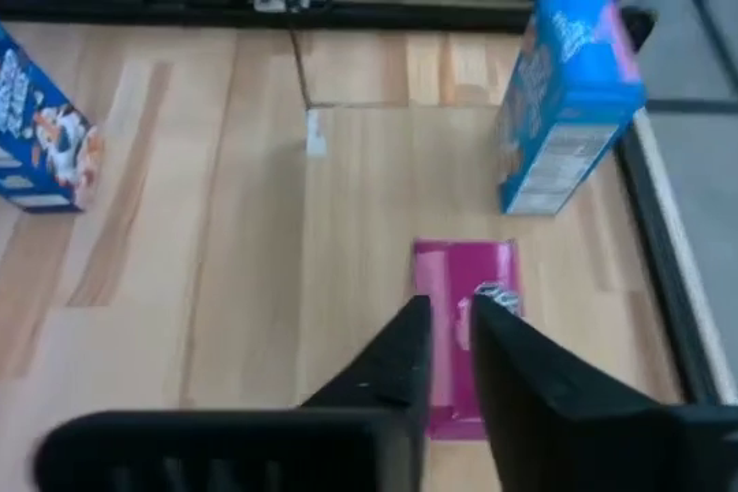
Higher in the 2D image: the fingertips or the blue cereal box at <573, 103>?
The blue cereal box at <573, 103>.
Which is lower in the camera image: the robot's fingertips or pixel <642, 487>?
Pixel <642, 487>.
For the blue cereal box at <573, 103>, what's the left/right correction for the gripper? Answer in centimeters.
6.5 cm to the right.
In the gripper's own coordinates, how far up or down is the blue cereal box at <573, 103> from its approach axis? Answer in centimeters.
4.4 cm up.
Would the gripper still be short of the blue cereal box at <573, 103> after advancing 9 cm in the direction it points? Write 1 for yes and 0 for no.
1
